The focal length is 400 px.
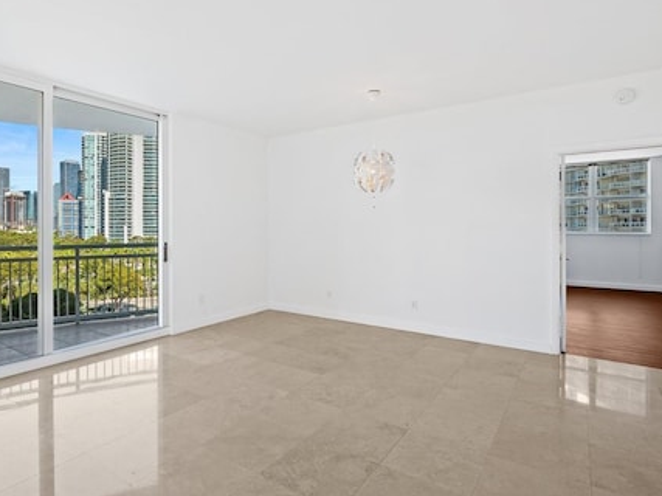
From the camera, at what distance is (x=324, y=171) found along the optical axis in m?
5.82

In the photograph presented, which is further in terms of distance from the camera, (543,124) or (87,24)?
(543,124)

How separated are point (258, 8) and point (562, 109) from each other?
3.37m

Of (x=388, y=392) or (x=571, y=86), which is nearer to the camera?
(x=388, y=392)

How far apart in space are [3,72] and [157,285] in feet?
9.18

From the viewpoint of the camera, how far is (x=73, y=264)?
16.0 ft

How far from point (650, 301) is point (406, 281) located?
503 centimetres

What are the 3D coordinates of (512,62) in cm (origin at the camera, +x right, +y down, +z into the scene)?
(152, -160, 360)

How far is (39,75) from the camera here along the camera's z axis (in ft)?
10.7

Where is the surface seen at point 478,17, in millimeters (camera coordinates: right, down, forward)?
(958, -1549, 2768)

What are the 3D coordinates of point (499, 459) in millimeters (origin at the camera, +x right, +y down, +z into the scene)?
(930, 1195, 2470)

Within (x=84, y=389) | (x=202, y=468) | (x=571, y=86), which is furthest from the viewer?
(x=571, y=86)

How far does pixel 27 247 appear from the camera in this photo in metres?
4.47

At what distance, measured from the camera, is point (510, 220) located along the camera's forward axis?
4654 mm

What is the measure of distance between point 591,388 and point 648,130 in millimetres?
2383

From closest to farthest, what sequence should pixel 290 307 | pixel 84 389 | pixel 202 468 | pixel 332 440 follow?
pixel 202 468 < pixel 332 440 < pixel 84 389 < pixel 290 307

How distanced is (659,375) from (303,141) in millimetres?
4717

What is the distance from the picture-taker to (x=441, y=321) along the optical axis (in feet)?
16.6

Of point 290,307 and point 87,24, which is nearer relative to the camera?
point 87,24

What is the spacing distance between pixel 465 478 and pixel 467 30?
2.86 metres

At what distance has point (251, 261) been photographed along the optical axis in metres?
6.05

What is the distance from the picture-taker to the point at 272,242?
6.35m

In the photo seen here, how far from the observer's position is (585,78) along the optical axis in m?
4.11
